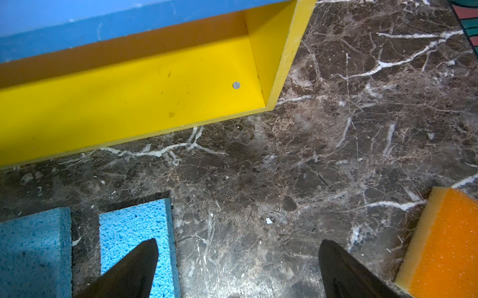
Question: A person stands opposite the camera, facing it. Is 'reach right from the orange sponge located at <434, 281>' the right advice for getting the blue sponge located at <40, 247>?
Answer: yes

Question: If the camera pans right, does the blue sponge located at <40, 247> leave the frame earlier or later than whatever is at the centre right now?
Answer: earlier

